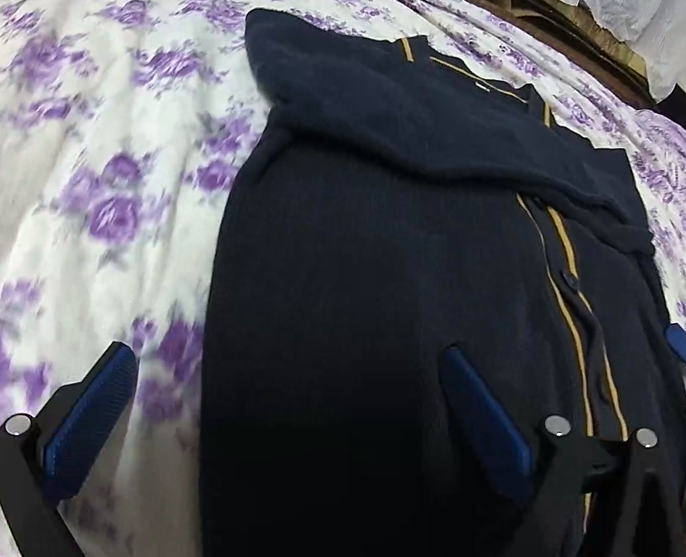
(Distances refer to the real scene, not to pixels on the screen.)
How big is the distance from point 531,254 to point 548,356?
0.06 meters

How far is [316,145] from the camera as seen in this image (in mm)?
158

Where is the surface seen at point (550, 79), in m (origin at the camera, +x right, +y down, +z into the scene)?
(0.259, -0.225, 0.345)

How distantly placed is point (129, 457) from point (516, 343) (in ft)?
0.45

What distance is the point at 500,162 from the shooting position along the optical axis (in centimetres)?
18.7

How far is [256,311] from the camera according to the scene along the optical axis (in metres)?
0.11

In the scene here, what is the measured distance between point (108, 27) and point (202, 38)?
0.07m

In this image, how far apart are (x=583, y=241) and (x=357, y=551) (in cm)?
20.4

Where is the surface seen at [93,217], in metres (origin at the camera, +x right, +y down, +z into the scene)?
(-0.090, -0.021, 0.110)

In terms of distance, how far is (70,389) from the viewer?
0.07 meters

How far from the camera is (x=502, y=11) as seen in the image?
482 mm

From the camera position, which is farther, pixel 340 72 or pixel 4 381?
pixel 340 72

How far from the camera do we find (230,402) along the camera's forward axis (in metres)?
0.10

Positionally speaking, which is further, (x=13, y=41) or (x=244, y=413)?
(x=13, y=41)

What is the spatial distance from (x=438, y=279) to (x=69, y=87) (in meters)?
0.19

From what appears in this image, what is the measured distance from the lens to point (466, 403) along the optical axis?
0.10 m

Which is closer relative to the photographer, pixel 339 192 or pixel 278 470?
pixel 278 470

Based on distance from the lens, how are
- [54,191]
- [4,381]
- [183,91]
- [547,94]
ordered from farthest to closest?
[547,94], [183,91], [54,191], [4,381]

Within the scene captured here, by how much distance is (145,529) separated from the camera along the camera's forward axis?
0.244 feet

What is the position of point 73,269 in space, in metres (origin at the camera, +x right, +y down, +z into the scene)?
(-0.089, -0.001, 0.099)

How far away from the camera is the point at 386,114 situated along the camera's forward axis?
0.17 metres

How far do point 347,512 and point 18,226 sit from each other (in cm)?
14.5

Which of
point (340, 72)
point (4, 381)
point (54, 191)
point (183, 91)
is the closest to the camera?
point (4, 381)
